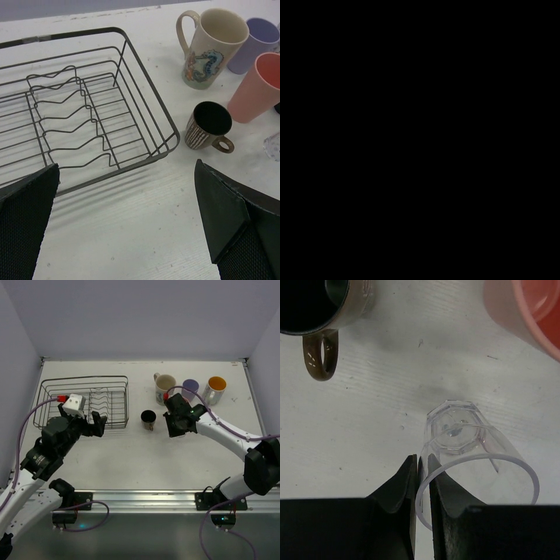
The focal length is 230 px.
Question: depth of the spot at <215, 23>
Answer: 432 millimetres

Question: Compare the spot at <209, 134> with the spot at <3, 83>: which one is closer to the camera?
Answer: the spot at <209, 134>

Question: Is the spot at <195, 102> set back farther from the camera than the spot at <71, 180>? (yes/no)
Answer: yes

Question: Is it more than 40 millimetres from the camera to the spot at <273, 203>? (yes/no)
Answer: yes

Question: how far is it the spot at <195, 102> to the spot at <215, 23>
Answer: 156 millimetres

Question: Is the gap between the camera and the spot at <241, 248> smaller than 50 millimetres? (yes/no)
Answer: no

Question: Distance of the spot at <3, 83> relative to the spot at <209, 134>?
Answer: 405 millimetres

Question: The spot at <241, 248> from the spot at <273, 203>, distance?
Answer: 21 millimetres

